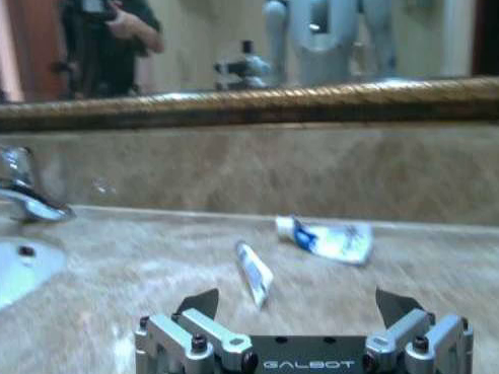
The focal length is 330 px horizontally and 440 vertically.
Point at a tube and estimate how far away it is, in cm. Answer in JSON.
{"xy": [254, 272], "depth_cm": 37.6}
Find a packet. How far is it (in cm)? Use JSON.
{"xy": [326, 239], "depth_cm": 44.5}
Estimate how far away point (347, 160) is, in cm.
49.6
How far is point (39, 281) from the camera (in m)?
0.410
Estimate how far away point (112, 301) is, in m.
0.355
